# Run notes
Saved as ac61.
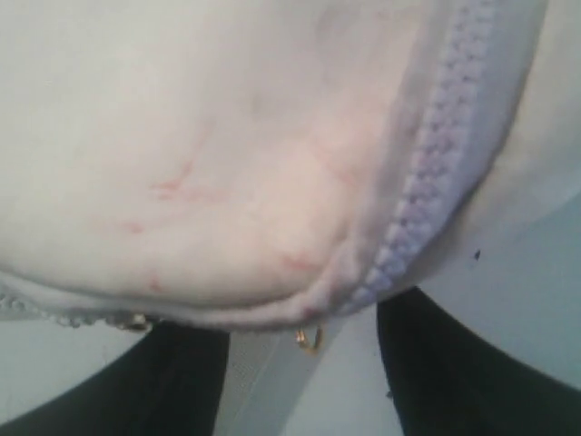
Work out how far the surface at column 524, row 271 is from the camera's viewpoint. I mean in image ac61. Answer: 14.6 cm.
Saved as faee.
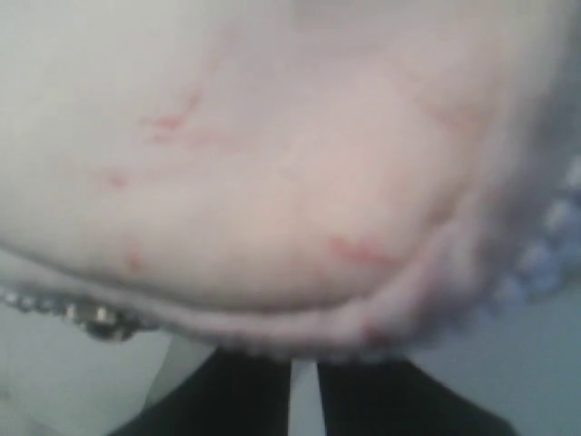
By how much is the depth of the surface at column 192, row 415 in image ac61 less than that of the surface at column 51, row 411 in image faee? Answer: 9.3 cm.
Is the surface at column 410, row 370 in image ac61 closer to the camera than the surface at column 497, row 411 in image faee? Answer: Yes.
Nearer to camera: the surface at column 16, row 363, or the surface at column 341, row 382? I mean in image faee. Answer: The surface at column 341, row 382.
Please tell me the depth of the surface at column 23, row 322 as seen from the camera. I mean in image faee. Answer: 19.1 cm.
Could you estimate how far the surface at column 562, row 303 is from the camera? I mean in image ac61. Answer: 14.1 cm.
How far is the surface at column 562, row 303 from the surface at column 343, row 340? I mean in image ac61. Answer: 7.1 cm.
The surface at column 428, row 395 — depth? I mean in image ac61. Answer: 8.0 cm.
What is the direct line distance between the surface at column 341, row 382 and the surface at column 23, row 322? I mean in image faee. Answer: 17.3 cm.
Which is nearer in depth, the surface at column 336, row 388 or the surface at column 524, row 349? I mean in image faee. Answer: The surface at column 336, row 388.
